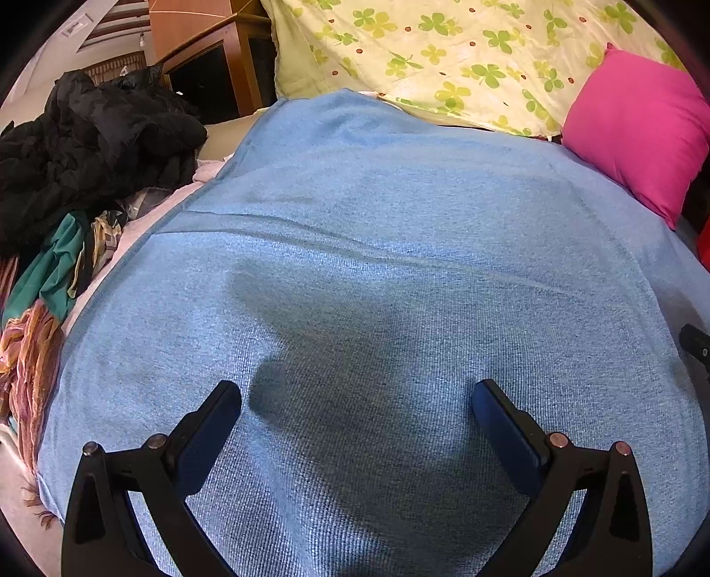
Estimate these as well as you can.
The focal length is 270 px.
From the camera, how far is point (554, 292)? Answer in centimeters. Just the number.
12.9

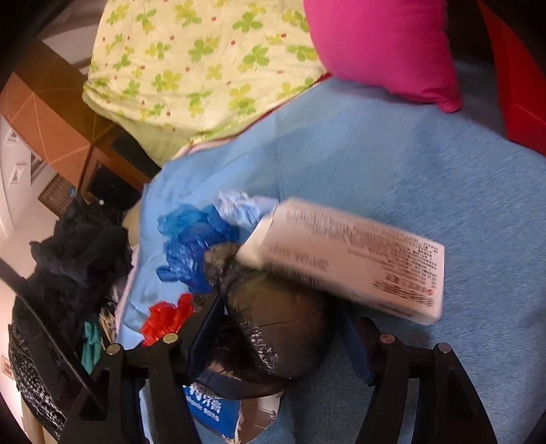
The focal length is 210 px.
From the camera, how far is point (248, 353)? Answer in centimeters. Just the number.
9.5

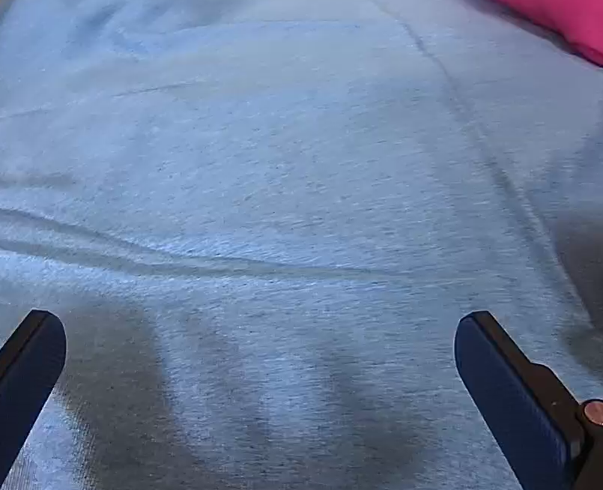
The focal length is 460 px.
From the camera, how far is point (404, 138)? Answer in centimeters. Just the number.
29.6

